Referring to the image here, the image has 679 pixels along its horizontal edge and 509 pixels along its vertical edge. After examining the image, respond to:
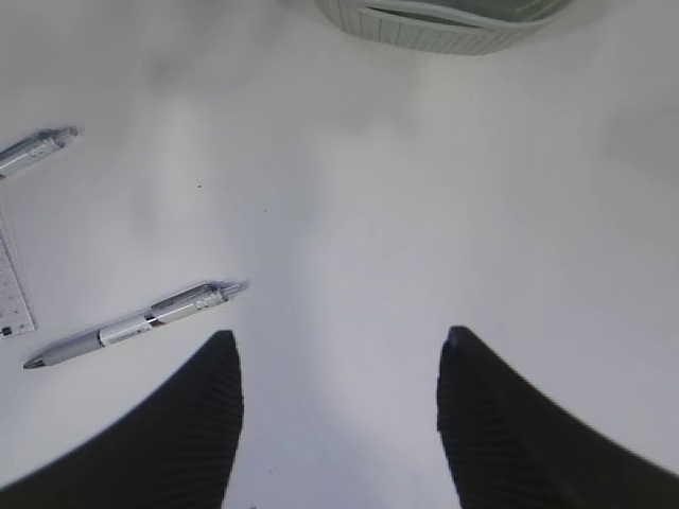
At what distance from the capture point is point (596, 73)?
34.0 centimetres

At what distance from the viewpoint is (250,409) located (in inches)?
13.75

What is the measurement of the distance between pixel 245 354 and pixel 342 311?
0.071 m

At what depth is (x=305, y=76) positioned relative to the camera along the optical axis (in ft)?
1.119

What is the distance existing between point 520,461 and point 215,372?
54 mm

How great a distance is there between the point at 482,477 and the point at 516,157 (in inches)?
11.09

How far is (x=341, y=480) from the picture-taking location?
1.148 feet

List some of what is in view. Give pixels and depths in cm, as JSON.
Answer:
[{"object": "white desk", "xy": [424, 191], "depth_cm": 34.3}]

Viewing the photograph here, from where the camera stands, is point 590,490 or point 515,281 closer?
point 590,490

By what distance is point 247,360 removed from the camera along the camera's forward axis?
34.8 centimetres

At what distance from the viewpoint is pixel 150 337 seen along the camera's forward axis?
34.7cm

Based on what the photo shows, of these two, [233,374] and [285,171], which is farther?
[285,171]

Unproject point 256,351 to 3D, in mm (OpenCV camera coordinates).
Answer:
(-57, 78, 348)

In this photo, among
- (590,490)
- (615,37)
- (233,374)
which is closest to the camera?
(590,490)

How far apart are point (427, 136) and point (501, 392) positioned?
271 mm

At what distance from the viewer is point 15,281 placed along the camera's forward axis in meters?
0.345

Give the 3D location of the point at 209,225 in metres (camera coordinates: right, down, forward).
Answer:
(-0.088, -0.006, 0.345)

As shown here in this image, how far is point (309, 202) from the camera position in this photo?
0.344m
